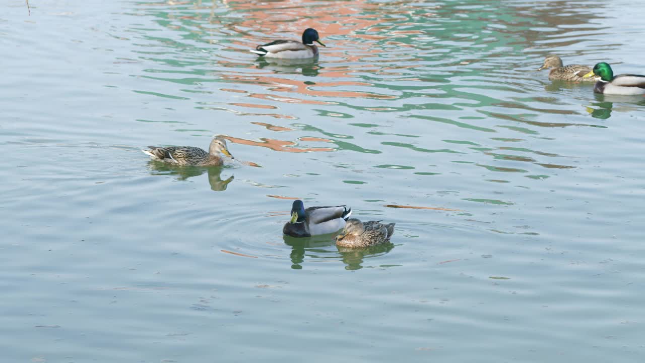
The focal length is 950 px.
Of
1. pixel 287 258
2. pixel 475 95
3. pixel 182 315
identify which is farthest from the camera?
pixel 475 95

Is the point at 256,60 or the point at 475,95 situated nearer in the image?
the point at 475,95

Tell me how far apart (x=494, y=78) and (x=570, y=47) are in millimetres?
5760

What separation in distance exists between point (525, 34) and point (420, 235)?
60.1 feet

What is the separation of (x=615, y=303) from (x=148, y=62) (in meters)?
16.8

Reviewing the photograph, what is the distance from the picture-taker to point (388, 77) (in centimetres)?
2188

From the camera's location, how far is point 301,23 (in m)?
32.1

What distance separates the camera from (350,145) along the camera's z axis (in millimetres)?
15867

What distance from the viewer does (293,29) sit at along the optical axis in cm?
3094

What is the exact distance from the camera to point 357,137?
1636cm

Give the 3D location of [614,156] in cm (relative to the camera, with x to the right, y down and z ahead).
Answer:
(463, -40, 1516)

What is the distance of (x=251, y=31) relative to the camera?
3003 cm

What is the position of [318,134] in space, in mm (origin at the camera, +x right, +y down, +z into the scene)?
(-75, -814, 16656)

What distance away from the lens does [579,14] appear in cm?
3238

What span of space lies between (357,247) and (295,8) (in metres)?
25.4

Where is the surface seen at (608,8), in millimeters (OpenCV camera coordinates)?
(10191, -6157, 33938)

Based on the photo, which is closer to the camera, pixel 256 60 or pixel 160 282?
pixel 160 282

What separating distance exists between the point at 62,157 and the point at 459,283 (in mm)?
7586

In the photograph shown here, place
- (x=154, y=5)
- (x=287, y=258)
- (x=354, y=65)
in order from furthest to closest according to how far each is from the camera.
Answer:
1. (x=154, y=5)
2. (x=354, y=65)
3. (x=287, y=258)

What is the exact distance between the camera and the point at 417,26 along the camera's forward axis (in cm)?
2983

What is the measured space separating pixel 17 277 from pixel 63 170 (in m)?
4.46

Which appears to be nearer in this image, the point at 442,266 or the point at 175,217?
the point at 442,266

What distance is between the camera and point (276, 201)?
12.7 m
